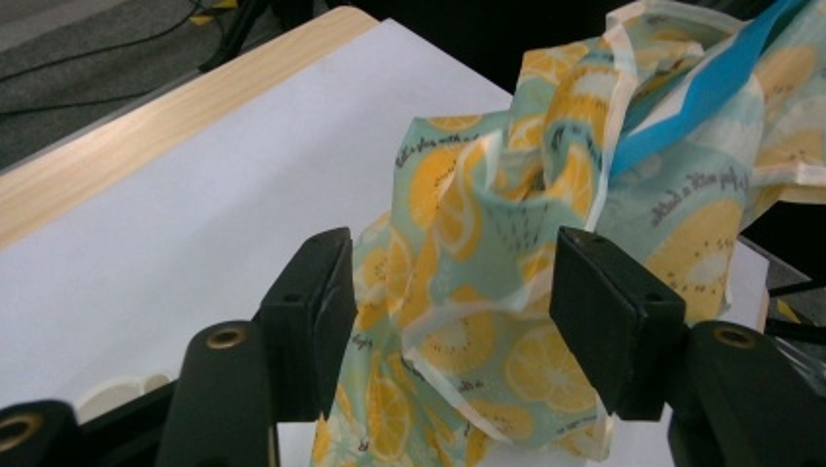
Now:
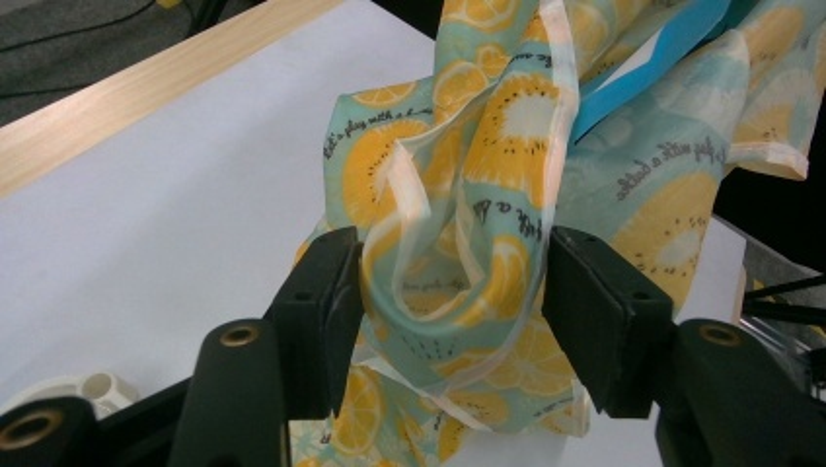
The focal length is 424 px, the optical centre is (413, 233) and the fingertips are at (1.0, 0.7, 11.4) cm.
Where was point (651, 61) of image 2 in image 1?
[681, 114]
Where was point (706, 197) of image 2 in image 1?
[731, 221]
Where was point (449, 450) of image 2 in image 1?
[476, 456]
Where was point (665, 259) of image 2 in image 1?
[695, 278]
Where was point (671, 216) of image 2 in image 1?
[700, 239]
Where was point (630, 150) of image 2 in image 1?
[662, 181]
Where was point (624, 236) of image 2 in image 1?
[657, 258]
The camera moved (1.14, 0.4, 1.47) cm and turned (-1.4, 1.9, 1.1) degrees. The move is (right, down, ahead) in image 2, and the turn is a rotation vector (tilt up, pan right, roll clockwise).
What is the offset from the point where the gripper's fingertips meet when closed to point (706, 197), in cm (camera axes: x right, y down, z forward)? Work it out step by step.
Match in image 1: (731, 221)
Lens distortion: small
Without the rotation = (731, 221) rotated by (1.4, -1.9, -1.1) degrees = (710, 205)
Parallax in y = 205 − 197 = 8 px, too small to triangulate
Depth by eye ≈ 13.2 cm
Right of the camera = (x − centre x) × depth ÷ focal length = (706 − 413) × 13.2 ÷ 424 = 9.1 cm
Down from the camera = (y − centre y) × depth ÷ focal length = (197 − 233) × 13.2 ÷ 424 = -1.1 cm
From the fingertips = (right, down, depth) − fingertips = (9.1, -1.1, 13.2) − (1.0, 0.7, 11.4) = (8.1, -1.8, 1.8) cm
Between the fingers? no
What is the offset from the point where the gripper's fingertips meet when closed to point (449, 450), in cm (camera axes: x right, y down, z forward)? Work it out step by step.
Match in image 1: (476, 456)
Lens distortion: small
Without the rotation = (476, 456) rotated by (1.4, -1.9, -1.1) degrees = (465, 441)
Parallax in x = 465 − 449 = 16 px
Pixels from centre = 465 − 413 = 52 px
Depth = (focal length × move right − pixels from centre × move ahead) ÷ parallax = (424 × 1.14 − 52 × 1.47) ÷ 16 = (483.36 − 76.44) ÷ 16 = 406.92 ÷ 16 = 25.4 cm
Right of the camera = (x − centre x) × depth ÷ focal length = (449 − 413) × 25.4 ÷ 424 = 2.2 cm
Down from the camera = (y − centre y) × depth ÷ focal length = (450 − 233) × 25.4 ÷ 424 = 13.0 cm
From the fingertips = (right, down, depth) − fingertips = (2.2, 13.0, 25.4) − (1.0, 0.7, 11.4) = (1.2, 12.3, 14.0) cm
Between the fingers? no
